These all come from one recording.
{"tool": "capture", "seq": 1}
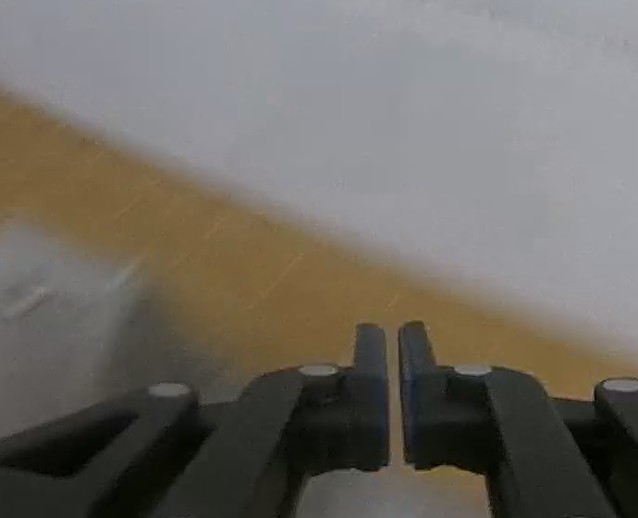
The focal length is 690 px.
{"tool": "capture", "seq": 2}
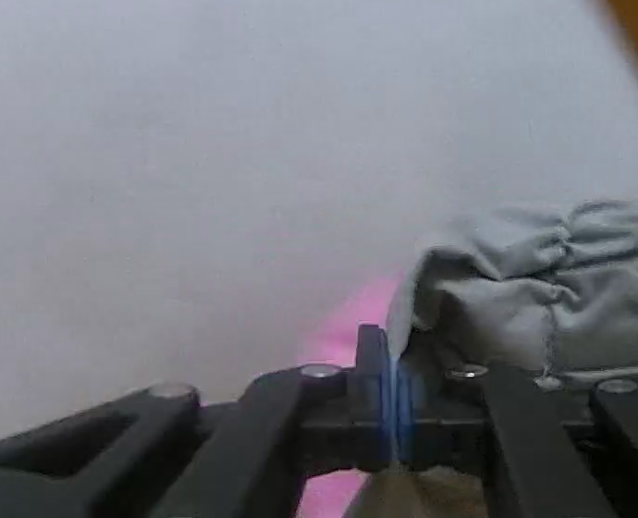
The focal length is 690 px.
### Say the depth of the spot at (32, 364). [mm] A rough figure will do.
681 millimeters

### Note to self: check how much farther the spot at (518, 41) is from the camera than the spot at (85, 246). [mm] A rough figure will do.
144 millimeters

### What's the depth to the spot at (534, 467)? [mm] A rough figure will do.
74 millimeters

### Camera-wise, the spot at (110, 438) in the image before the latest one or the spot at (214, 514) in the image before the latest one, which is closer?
The spot at (214, 514) in the image before the latest one

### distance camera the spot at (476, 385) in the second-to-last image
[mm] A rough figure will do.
104 millimeters

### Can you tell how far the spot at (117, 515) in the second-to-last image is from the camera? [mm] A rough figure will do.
72 millimeters

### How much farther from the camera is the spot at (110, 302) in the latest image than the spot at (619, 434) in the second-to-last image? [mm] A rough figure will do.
624 millimeters

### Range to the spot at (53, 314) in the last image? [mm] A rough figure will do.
689 millimeters

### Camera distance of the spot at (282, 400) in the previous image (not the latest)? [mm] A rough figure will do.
96 millimeters

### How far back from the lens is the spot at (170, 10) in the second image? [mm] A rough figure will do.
726 millimeters

